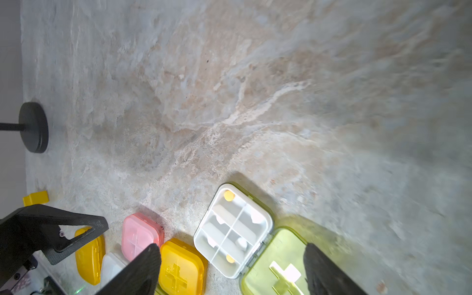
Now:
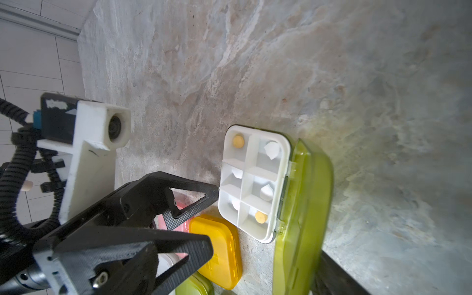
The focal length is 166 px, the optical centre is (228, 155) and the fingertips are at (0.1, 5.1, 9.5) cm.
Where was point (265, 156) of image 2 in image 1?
[248, 217]
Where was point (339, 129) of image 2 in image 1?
[305, 219]
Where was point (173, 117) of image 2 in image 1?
[161, 139]
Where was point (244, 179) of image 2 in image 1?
[225, 226]
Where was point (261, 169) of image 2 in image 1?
[242, 224]
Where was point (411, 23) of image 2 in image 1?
[362, 178]
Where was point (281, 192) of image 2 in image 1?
[256, 249]
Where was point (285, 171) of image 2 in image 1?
[264, 237]
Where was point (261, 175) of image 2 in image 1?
[241, 230]
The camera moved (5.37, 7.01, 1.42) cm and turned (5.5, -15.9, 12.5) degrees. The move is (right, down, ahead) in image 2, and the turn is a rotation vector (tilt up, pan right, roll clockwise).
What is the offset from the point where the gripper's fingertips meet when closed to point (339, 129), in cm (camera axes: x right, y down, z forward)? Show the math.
In image 1: (305, 219)
Lens distortion: small, but non-square pixels can throw off triangulation
Estimated depth: about 12.0 cm
Right of the camera = (x - centre x) * depth / focal length = (339 - 228) * 12.0 / 166 = 8.0 cm
Down from the camera = (y - centre y) * depth / focal length = (129 - 155) * 12.0 / 166 = -1.9 cm
Offset = (right, down, depth) - fingertips = (8.0, -1.9, 12.0) - (0.1, 5.1, 9.5) = (7.9, -7.0, 2.5) cm
Would closing now pinch that exact spot? no
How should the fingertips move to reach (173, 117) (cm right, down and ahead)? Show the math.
In image 1: (161, 139)
Lens distortion: small
Corrected for the turn = (161, 139) rotated by (-5.5, 15.9, -12.5) degrees = (210, 165)
Parallax in y = 165 - 117 = 48 px
Pixels from centre = 165 - 155 = 10 px
Depth = (focal length * move down - pixels from centre * move ahead) / parallax = (166 * 7.01 - 10 * 1.42) / 48 = (1163.66 - 14.2) / 48 = 1149.46 / 48 = 23.9 cm
Right of the camera: about -8.0 cm
Down from the camera: about -5.2 cm
Offset = (right, down, depth) - fingertips = (-8.0, -5.2, 23.9) - (0.1, 5.1, 9.5) = (-8.1, -10.3, 14.4) cm
Would closing now pinch that exact spot? no
